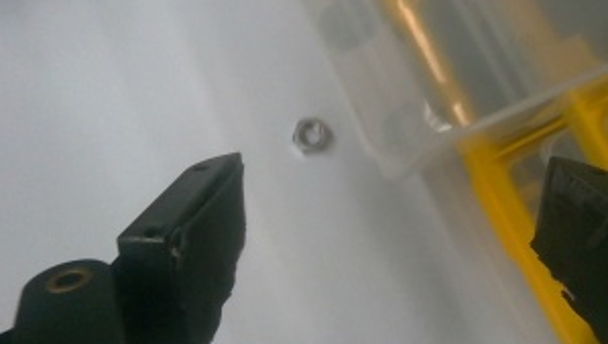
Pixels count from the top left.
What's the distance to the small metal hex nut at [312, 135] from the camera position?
around 288 millimeters

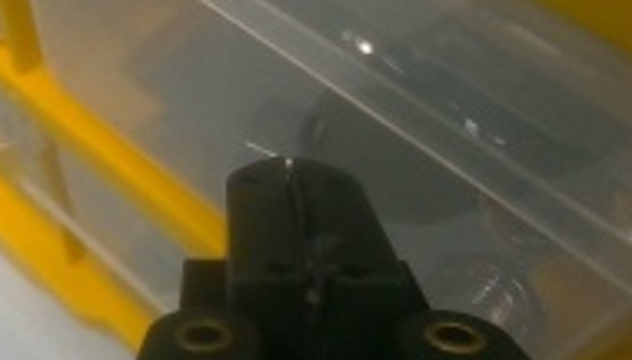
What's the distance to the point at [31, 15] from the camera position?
around 143 millimeters

